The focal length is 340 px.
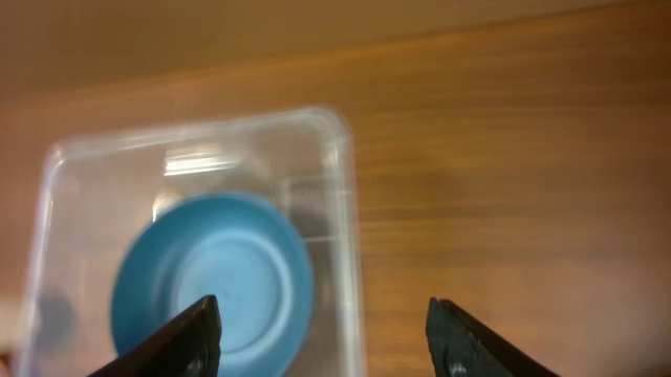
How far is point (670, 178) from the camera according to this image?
1.132 ft

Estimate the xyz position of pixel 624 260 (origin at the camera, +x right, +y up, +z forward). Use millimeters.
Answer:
(289, -72, 334)

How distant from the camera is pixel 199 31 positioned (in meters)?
0.410

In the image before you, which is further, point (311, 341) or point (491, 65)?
point (491, 65)

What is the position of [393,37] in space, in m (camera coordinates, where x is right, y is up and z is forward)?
(0.080, 0.196, 0.442)

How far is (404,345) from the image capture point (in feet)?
1.146

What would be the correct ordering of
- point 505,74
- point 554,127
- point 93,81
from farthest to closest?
point 93,81, point 505,74, point 554,127

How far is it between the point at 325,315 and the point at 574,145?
1.084 ft

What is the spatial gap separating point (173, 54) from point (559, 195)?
0.494 metres

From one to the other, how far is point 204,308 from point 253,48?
1.395 ft

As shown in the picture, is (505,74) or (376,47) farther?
(376,47)

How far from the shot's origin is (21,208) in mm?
481

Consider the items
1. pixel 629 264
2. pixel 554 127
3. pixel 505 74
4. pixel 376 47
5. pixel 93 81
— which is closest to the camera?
pixel 629 264

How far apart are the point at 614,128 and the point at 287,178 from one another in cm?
37.0

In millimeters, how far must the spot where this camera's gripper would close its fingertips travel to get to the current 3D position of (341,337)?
295

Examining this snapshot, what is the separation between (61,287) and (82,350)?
8.8 centimetres

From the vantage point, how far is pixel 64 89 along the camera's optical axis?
1.648 feet

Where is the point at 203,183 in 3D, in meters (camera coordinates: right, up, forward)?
(-0.166, 0.004, 0.438)

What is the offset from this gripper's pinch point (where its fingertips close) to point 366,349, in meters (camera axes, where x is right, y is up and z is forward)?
(0.036, -0.135, 0.260)

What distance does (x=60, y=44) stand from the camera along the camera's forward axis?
16.31 inches

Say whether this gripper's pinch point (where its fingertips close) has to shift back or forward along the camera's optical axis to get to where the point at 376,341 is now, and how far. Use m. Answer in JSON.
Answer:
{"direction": "forward", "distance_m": 0.260}

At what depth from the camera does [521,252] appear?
352 millimetres

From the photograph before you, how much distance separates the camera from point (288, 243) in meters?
0.360

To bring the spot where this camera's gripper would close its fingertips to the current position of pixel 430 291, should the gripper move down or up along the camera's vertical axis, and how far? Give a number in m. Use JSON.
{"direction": "down", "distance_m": 0.075}

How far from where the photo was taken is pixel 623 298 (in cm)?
32.6

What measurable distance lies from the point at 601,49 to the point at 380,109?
26.3 centimetres

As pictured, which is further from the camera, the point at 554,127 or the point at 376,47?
the point at 376,47
